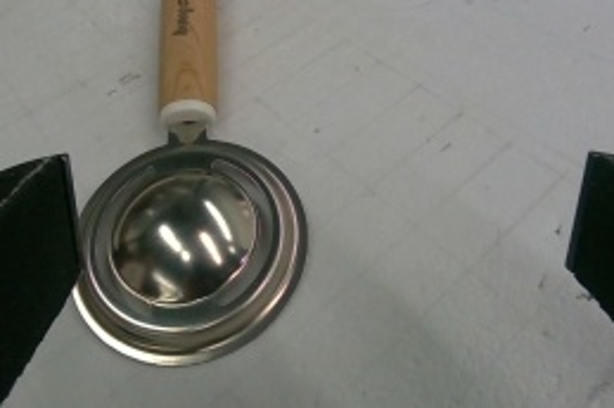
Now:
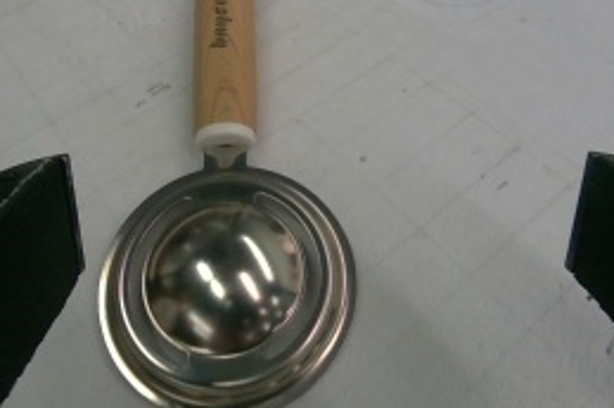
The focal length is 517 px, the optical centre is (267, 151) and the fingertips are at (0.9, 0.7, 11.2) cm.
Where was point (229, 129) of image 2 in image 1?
[189, 105]
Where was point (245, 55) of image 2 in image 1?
[206, 41]
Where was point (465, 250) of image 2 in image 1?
[410, 204]
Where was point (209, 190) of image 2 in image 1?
[171, 161]
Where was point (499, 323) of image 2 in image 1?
[440, 266]
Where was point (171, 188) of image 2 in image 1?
[137, 161]
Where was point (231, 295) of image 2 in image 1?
[191, 253]
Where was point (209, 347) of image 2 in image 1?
[171, 299]
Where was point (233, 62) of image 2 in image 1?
[194, 47]
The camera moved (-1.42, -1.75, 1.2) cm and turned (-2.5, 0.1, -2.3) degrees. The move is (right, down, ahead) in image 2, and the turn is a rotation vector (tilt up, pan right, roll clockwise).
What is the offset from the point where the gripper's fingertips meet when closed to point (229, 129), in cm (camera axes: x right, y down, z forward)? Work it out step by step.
Match in image 1: (189, 105)
Lens distortion: small
Without the rotation = (189, 105) rotated by (2.5, -0.1, 2.3) degrees = (190, 79)
Parallax in y = 79 - 129 = -50 px
Pixels from centre = 79 - 151 = -72 px
Depth = (focal length * move down - pixels from centre * move ahead) / parallax = (517 * (-1.75) - (-72) * 1.2) / (-50) = (-904.75 - (-86.4)) / (-50) = -818.35 / (-50) = 16.4 cm
Right of the camera = (x - centre x) * depth / focal length = (229 - 267) * 16.4 / 517 = -1.2 cm
Down from the camera = (y - centre y) * depth / focal length = (129 - 151) * 16.4 / 517 = -0.7 cm
Offset = (right, down, depth) - fingertips = (-1.2, -0.7, 16.4) - (0.9, 0.7, 11.2) = (-2.1, -1.4, 5.2) cm
Would the fingertips close on that exact spot? no
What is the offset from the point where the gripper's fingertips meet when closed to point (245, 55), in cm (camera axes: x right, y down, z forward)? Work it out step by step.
Match in image 1: (206, 41)
Lens distortion: small
Without the rotation = (206, 41) rotated by (2.5, -0.1, 2.3) degrees = (209, 15)
Parallax in y = 15 - 55 = -40 px
Pixels from centre = 15 - 151 = -136 px
Depth = (focal length * move down - pixels from centre * move ahead) / parallax = (517 * (-1.75) - (-136) * 1.2) / (-40) = (-904.75 - (-163.2)) / (-40) = -741.55 / (-40) = 18.5 cm
Right of the camera = (x - centre x) * depth / focal length = (245 - 267) * 18.5 / 517 = -0.8 cm
Down from the camera = (y - centre y) * depth / focal length = (55 - 151) * 18.5 / 517 = -3.4 cm
Offset = (right, down, depth) - fingertips = (-0.8, -3.4, 18.5) - (0.9, 0.7, 11.2) = (-1.7, -4.1, 7.3) cm
Would the fingertips close on that exact spot? no
